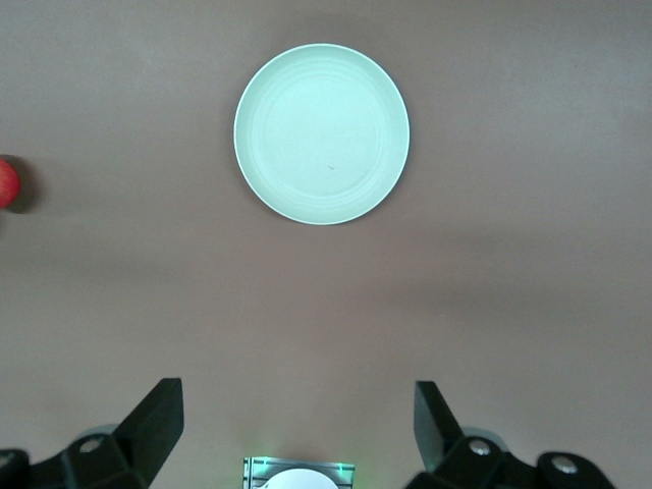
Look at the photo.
the mint plate seen at (321, 133) span across:
22.8 cm.
distance from camera to the mint plate seen at (321, 133):
52.4 cm.
